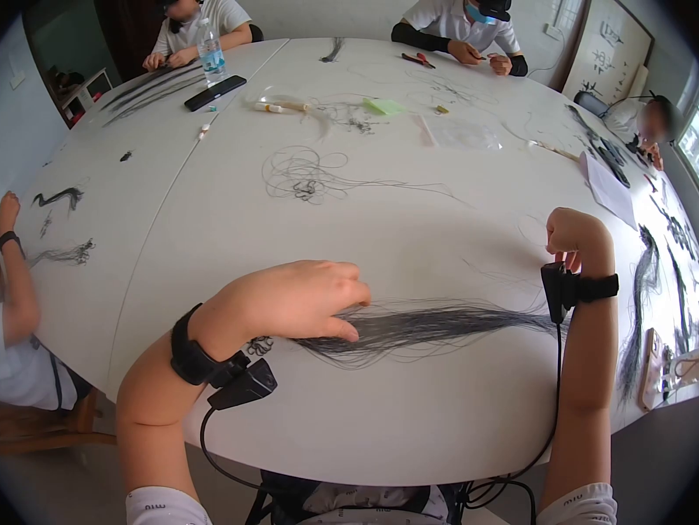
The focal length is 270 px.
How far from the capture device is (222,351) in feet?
0.584

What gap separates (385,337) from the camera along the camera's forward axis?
0.919 ft

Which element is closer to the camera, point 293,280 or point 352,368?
point 293,280

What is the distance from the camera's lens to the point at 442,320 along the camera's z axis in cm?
28.9

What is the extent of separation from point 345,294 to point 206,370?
0.428 ft

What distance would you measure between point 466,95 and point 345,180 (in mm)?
491

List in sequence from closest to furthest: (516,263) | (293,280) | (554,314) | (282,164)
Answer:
(293,280) < (554,314) < (516,263) < (282,164)

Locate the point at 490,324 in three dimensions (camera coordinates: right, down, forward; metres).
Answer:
(0.172, 0.074, 0.286)

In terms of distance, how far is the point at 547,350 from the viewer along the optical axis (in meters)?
0.257

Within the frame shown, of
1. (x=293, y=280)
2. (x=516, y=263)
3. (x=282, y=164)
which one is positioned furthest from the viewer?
(x=282, y=164)

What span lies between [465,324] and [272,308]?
8.77 inches

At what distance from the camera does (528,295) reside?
30.3cm

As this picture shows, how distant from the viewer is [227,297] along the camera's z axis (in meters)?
0.185

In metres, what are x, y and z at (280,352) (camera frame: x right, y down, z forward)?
(-0.074, 0.098, 0.272)

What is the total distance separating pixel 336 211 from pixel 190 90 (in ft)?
2.095

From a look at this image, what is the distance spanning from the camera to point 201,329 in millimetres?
174

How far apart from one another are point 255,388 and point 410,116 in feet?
1.677

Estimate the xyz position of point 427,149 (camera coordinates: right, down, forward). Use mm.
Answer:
(134, -193, 414)

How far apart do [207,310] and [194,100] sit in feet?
2.088

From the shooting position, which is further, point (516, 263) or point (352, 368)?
point (516, 263)

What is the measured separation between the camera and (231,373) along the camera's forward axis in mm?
197

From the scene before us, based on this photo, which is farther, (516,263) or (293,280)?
(516,263)

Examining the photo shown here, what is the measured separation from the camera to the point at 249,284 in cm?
19.1
